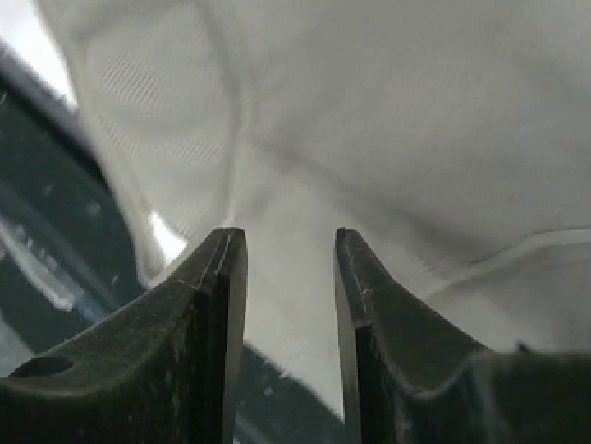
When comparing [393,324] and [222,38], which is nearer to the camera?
[393,324]

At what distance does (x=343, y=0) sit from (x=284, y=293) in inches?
3.80

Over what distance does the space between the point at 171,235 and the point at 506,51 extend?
134mm

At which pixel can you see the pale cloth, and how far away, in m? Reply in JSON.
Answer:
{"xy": [491, 7], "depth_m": 0.134}

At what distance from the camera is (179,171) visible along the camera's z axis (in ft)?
0.696

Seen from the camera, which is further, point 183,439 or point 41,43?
point 41,43

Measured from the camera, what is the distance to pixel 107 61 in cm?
20.8

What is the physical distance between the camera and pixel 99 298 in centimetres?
27.3

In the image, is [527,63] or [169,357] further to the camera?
[527,63]

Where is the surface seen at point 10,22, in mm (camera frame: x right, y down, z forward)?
(-102, -71, 226)

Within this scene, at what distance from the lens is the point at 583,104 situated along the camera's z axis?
0.438ft

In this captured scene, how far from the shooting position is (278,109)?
179mm

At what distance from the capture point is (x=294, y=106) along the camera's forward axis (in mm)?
175

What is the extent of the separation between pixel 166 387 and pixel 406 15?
0.105 m

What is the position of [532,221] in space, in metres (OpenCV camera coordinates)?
(0.057, 0.000, 0.152)

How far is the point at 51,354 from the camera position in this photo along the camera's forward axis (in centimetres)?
8.2

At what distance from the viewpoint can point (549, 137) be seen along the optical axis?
5.55 inches
